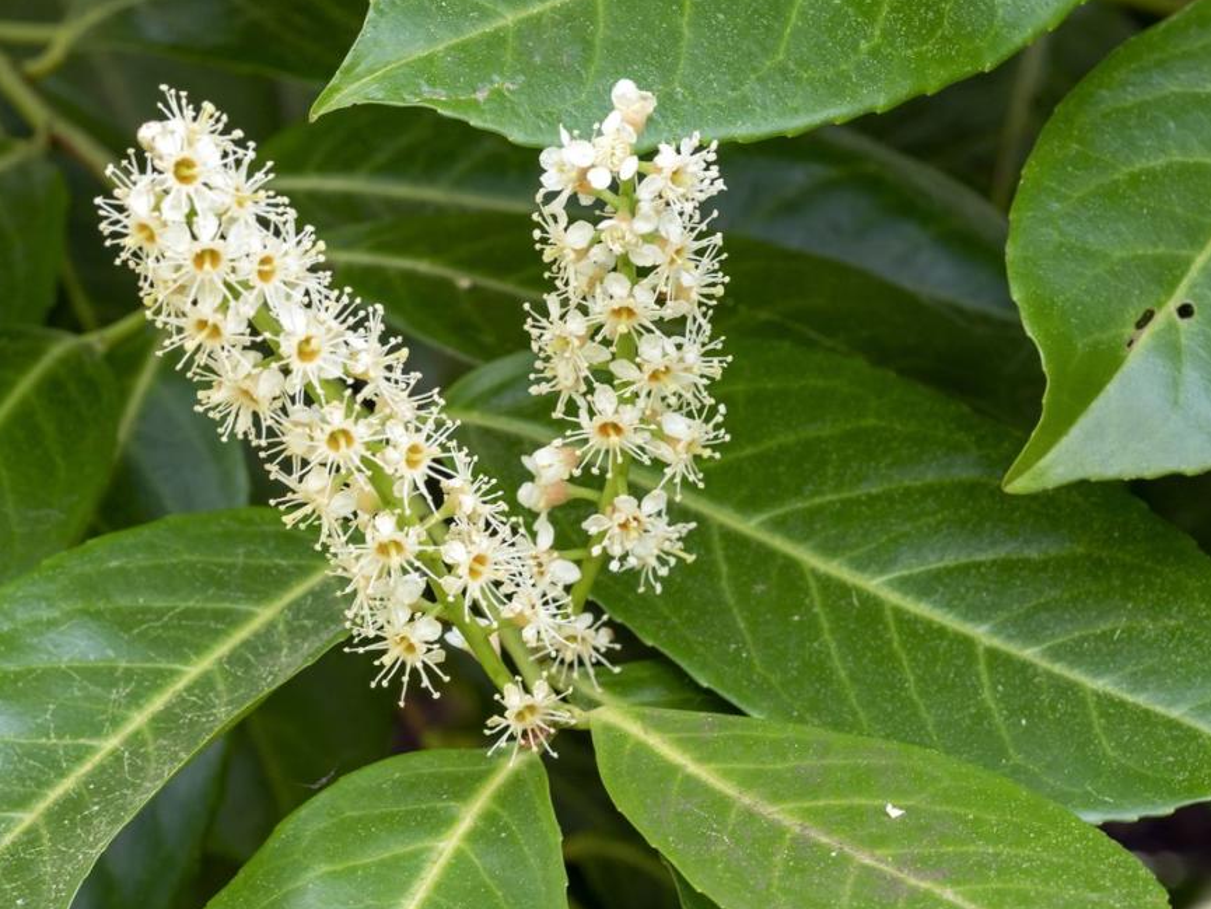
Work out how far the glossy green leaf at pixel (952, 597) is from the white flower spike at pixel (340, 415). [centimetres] About 8.9 cm
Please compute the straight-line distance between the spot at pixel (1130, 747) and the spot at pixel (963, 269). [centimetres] About 13.5 cm
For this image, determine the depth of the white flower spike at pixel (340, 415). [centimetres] About 38.8 cm
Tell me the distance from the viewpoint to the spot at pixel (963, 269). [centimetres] About 51.0 cm
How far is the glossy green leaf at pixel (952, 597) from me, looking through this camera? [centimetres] About 41.2 cm
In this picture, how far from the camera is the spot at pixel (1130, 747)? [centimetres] About 39.5 cm
